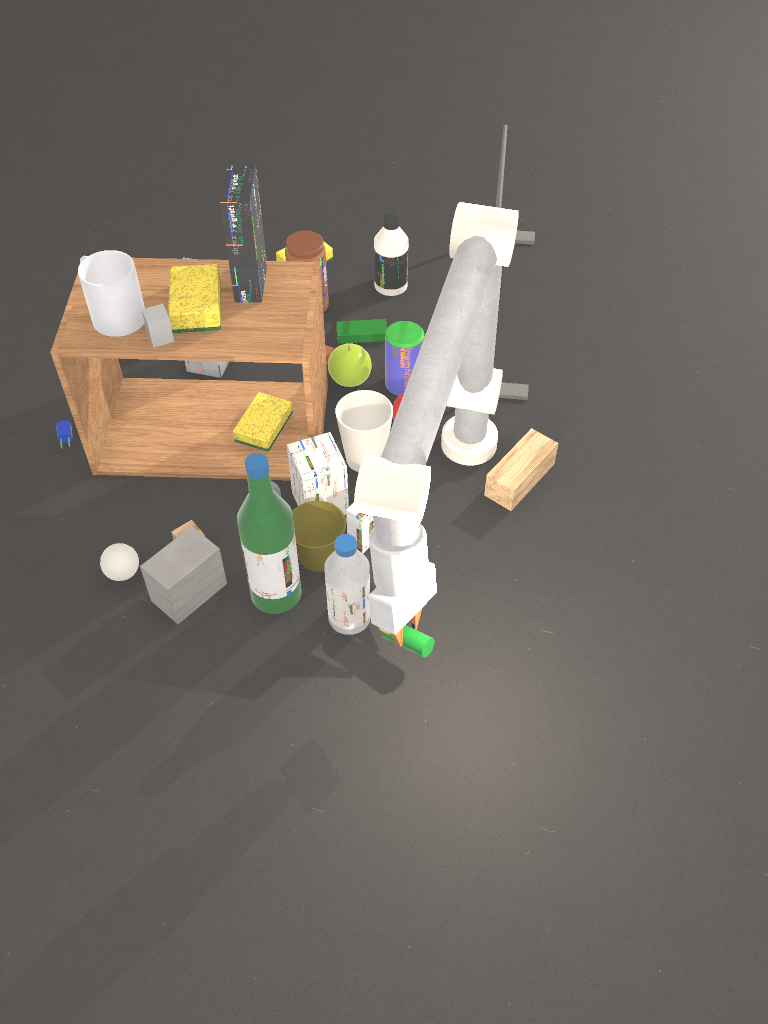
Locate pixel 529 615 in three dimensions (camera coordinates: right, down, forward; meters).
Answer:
(0.215, 0.153, 1.529)

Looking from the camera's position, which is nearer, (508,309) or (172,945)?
(172,945)

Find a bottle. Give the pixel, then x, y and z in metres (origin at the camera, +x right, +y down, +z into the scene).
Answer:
[347,587], at (-0.050, 0.103, 1.412)

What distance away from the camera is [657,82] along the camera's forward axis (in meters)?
2.446

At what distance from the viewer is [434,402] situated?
123.9cm

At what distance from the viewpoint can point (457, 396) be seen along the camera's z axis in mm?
1604

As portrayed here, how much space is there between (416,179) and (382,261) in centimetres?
38.8

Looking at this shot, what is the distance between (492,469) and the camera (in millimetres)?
1636

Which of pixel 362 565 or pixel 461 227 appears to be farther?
pixel 362 565

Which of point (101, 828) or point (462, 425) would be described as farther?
point (462, 425)

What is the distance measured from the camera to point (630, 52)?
2.532 meters

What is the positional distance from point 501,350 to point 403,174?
22.61 inches

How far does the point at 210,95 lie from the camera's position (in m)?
2.414

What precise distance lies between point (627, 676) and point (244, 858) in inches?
22.95

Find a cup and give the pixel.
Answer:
(363,417)

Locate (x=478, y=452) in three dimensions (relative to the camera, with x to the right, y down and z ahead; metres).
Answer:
(0.154, -0.097, 1.684)

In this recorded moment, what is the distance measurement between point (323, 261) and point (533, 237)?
469 mm

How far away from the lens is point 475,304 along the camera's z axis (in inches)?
50.81

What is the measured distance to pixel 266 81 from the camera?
8.044 ft
